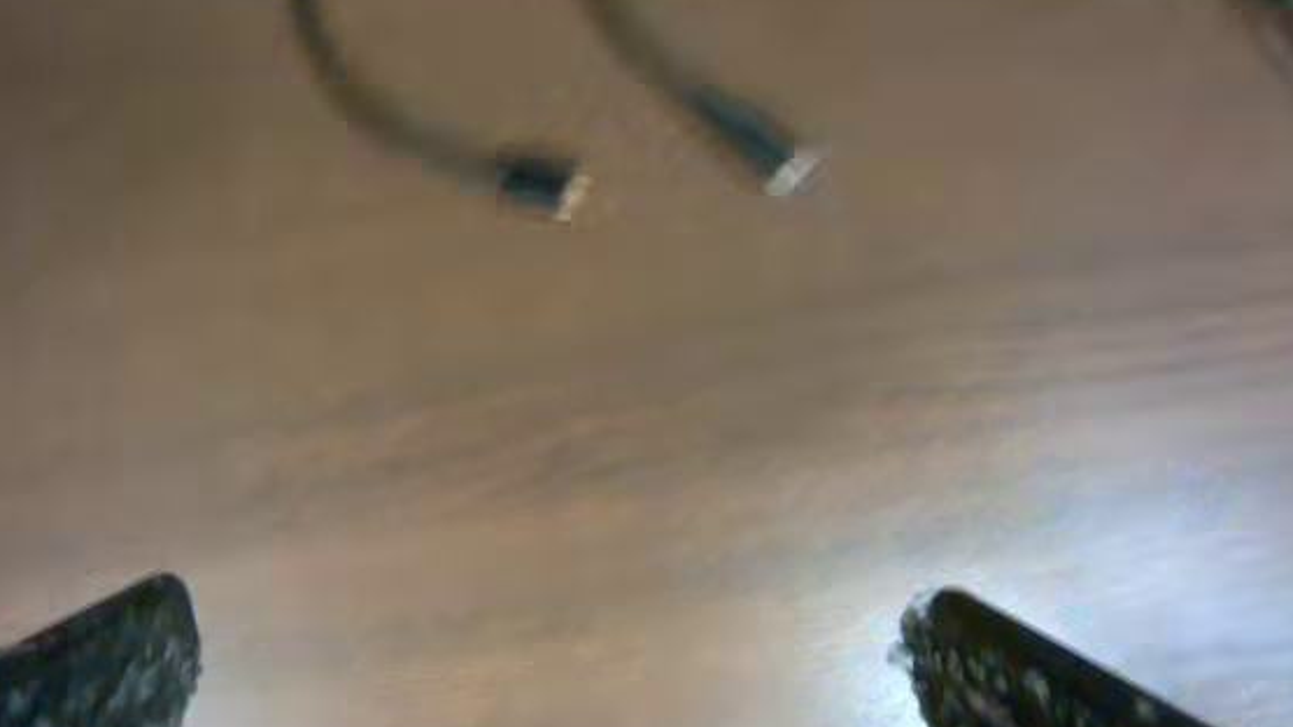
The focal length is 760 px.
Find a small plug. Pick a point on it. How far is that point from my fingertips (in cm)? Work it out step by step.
Where the fingertips would meet: pixel (564, 623), depth ≈ 9.5 cm
Small plug: pixel (541, 180), depth ≈ 25.7 cm
Forward = object depth - fingertip depth = 25.7 - 9.5 = 16.2 cm
Right of the fingertips ≈ -0.9 cm
Down from the fingertips ≈ -9.3 cm
Distance = sqrt(forward^2 + right^2 + down^2) = sqrt(16.2^2 + (-0.9)^2 + (-9.3)^2) = 18.7 cm
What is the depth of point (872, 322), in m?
0.265
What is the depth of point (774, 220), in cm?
26.2
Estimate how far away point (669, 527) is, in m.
0.265
